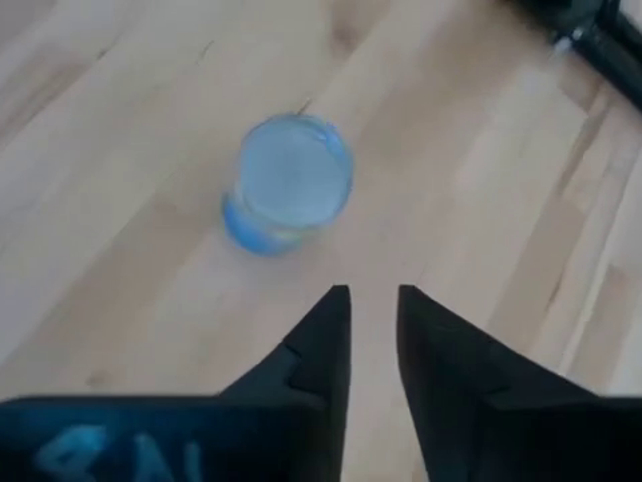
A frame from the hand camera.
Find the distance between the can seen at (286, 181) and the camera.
Around 245mm
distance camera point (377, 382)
Around 337mm
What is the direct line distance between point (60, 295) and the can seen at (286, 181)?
Around 169mm
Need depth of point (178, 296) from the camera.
Around 305mm
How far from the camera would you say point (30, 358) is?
Around 272mm
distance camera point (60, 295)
Around 283mm
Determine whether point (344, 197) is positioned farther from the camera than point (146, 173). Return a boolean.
False
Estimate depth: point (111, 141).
Around 312mm
